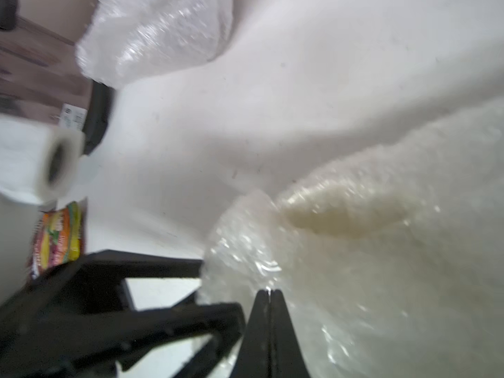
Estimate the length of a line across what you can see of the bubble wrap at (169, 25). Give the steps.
Real span ≈ 13.0 cm
Edges: (90, 25), (230, 25)
Span in the image = 230 − 90 = 140 px
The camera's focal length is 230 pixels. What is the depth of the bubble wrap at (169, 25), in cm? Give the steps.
Distance from the camera = focal length × real span / span in the image = 230 × 13.0 / 140 = 21.4 cm
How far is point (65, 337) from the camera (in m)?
0.082
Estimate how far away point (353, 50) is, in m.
0.178
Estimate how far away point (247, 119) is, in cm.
22.4
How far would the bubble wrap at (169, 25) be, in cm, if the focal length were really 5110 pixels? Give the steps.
Distance from the camera = focal length × real span / span in the image = 5110 × 13.0 / 140 = 474.5 cm
